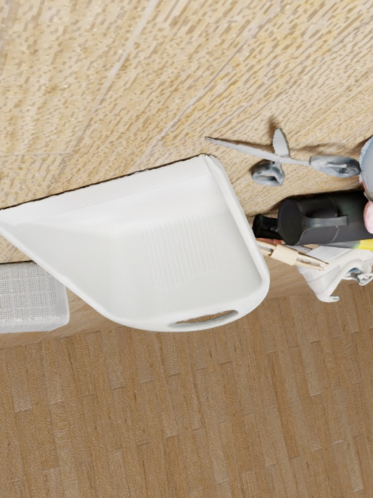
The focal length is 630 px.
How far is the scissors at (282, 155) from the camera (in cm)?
55.8
